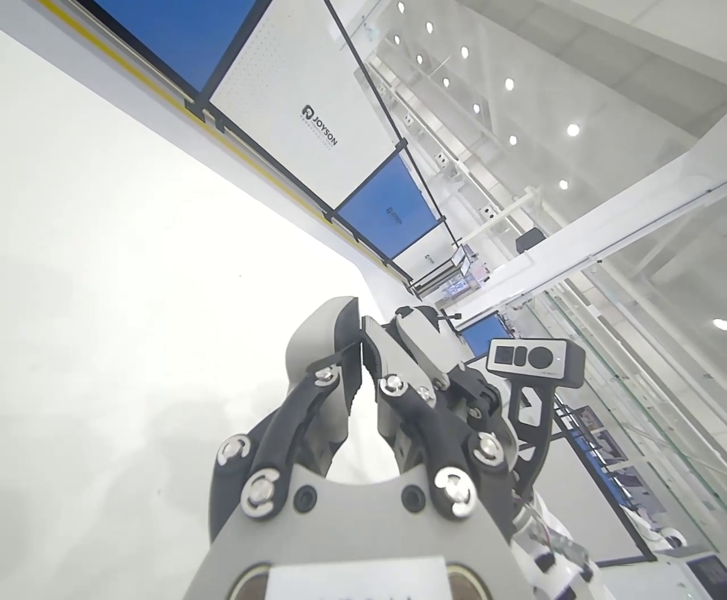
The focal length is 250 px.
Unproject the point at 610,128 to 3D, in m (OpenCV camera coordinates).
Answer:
(2.390, -1.575, 2.322)

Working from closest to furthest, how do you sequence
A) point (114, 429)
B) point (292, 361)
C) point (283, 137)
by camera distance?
point (292, 361)
point (114, 429)
point (283, 137)

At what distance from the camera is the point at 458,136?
4.063 meters

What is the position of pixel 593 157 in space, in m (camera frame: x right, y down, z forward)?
(2.514, -1.482, 2.621)

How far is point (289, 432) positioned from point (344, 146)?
1.968 metres

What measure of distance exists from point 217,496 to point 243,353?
22.1 cm

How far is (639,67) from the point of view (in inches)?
76.02

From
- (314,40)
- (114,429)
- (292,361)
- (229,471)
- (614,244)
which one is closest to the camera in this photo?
(229,471)

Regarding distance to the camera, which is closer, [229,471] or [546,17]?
[229,471]

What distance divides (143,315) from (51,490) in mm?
115

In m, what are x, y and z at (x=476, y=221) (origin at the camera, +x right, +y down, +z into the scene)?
(1.951, -1.223, 3.937)

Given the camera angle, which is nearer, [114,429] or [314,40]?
[114,429]

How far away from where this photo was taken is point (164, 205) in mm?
273

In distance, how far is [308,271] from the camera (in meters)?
0.473

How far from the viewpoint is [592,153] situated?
2615 millimetres

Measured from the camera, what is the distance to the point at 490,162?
3850 millimetres

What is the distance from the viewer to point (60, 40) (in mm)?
1009

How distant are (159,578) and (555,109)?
409.2cm

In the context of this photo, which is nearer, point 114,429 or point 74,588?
point 74,588

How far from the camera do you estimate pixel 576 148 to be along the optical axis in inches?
107.86

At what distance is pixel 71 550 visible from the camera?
0.124 m

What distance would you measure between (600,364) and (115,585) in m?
4.922

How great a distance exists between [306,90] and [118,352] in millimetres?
1749
